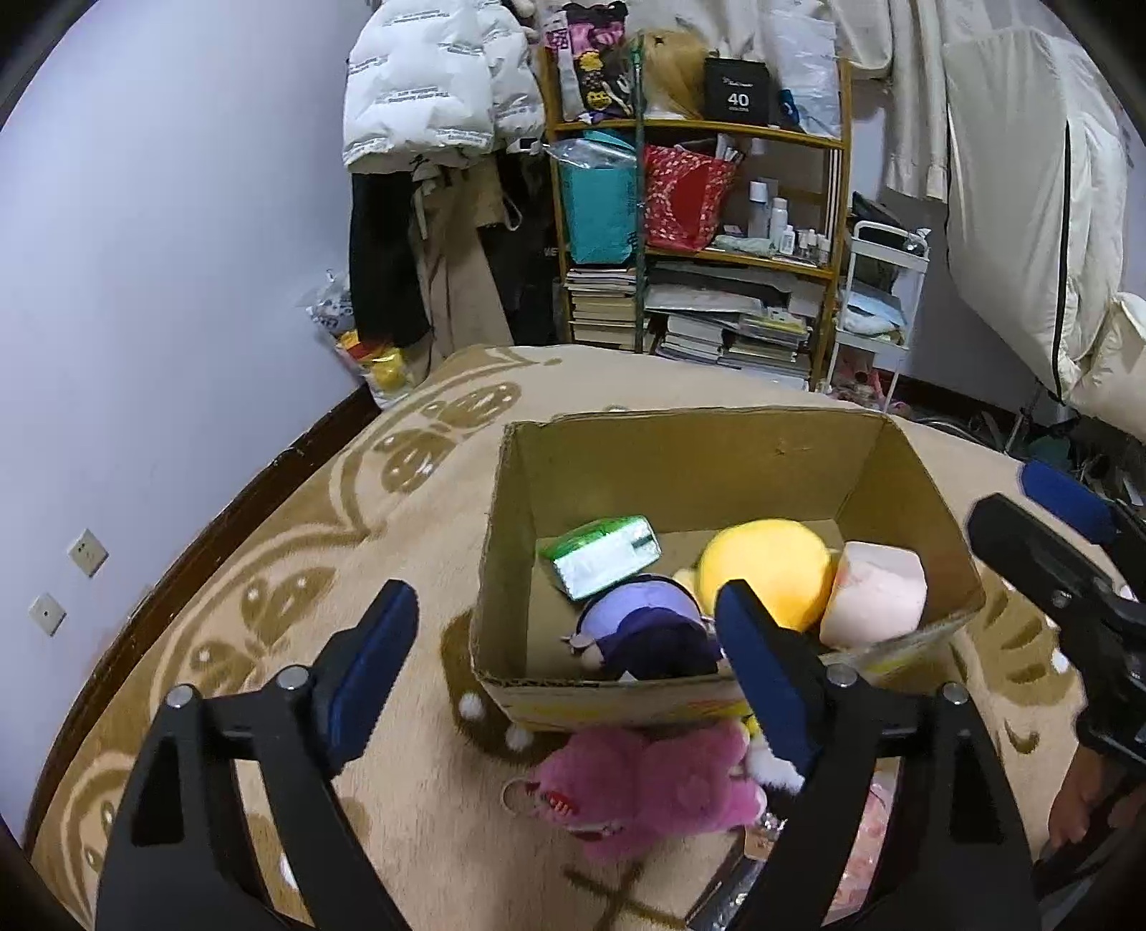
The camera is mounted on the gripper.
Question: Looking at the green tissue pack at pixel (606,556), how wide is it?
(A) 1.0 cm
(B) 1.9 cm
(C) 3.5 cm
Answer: C

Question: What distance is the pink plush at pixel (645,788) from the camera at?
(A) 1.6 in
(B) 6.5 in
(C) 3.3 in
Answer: B

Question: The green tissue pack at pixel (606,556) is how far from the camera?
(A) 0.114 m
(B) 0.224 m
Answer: B

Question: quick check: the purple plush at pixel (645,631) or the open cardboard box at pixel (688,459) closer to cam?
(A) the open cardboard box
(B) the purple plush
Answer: B

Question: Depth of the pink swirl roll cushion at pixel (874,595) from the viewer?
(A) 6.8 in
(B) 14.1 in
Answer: A

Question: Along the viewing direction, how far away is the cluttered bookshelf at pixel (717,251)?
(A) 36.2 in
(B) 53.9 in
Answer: A

